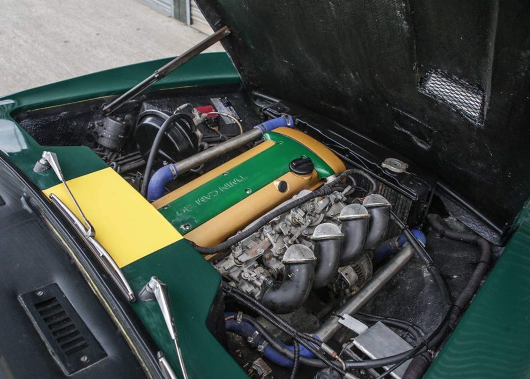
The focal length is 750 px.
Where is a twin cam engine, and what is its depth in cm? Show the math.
Pixel: (281, 221)
Endpoints: (154, 202), (381, 238)
Span in the image = √((381 − 154)² + (238 − 202)²) = 230 px
Physical span ≈ 56.0 cm
Distance from the camera = focal length × physical span ÷ span in the image = 750 × 56.0 ÷ 230 = 182.6 cm
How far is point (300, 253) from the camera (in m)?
1.683
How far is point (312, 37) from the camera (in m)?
1.934
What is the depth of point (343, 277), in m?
1.848
